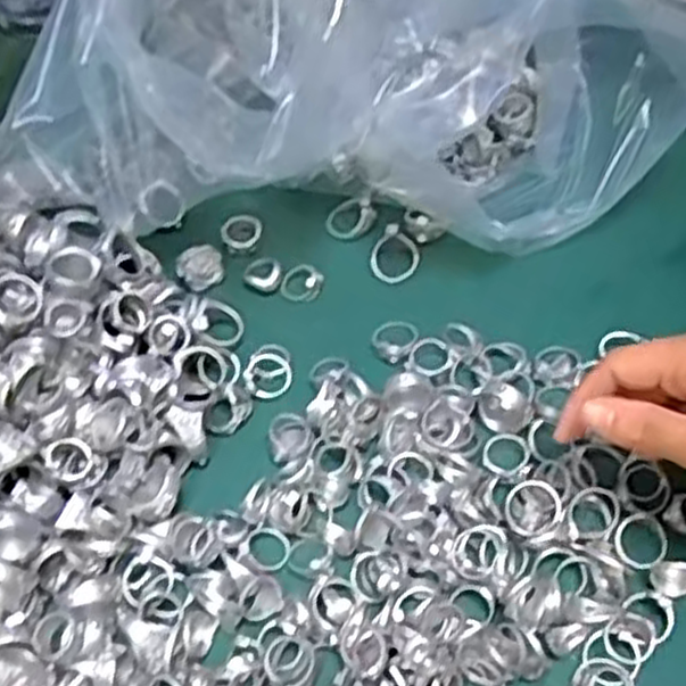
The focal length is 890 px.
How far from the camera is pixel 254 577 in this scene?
386 millimetres

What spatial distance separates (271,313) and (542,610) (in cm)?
21.7

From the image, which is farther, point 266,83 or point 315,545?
point 266,83

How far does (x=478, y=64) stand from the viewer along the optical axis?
0.556m

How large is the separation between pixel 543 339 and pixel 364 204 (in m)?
0.124

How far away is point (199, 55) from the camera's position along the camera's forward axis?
0.593 meters

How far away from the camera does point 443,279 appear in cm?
49.1

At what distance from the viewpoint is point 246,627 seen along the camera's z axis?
0.379m

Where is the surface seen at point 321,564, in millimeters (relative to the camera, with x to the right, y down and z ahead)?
(-10, 101, 388)

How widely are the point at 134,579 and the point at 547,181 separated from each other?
296mm

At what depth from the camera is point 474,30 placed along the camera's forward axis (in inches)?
21.97

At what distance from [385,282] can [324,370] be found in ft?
0.212

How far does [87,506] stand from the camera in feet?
1.299

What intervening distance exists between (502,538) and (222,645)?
0.132m

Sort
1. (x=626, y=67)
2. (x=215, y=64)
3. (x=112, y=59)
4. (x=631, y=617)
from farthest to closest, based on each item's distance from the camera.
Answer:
(x=215, y=64) > (x=626, y=67) > (x=112, y=59) > (x=631, y=617)

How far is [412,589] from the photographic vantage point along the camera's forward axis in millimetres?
373

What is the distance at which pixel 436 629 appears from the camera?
37.0 centimetres

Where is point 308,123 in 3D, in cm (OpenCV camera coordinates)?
(-1.7, -11.2, 50.6)

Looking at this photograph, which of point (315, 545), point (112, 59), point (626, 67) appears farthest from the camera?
point (626, 67)

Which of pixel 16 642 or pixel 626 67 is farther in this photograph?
pixel 626 67

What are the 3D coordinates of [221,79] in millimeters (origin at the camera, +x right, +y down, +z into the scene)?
(-73, -154, 584)

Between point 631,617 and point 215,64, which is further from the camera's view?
point 215,64

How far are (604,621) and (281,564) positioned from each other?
146 millimetres
